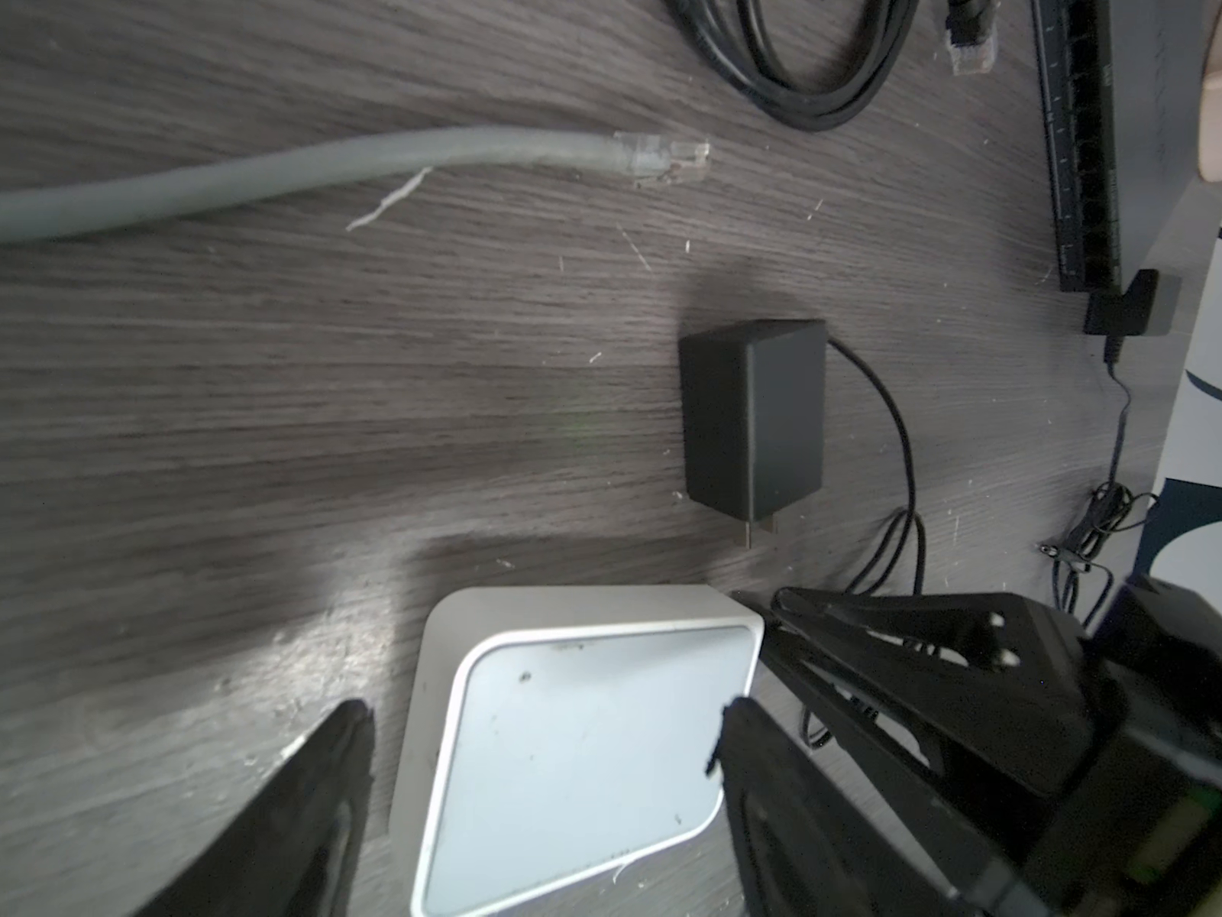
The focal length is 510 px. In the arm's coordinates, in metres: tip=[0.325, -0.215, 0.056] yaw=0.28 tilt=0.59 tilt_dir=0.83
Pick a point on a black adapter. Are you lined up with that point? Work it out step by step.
Black adapter: pixel (750, 367)
Going straight down, the gripper lands at: (488, 672)
Offset right in the image ≈ 0.073 m
Offset up in the image ≈ 0.060 m
Image right, in the arm's axes = (cos(yaw), sin(yaw)) = (cos(0.28), sin(0.28)) = (0.961, 0.276)
Image up, in the arm's axes = (-sin(yaw), cos(yaw)) = (-0.276, 0.961)
Move = offset right · image right + offset up · image up = 0.073 · (0.961, 0.276) + 0.060 · (-0.276, 0.961) = (0.054, 0.078) m
New position = tip + move = (0.325, -0.215) + (0.054, 0.078) = (0.379, -0.137) m
Distance to move = √(0.054² + 0.078²) = 0.095 m
Lined up (within 0.02 m)? 0.095 ≥ 0.02, so no
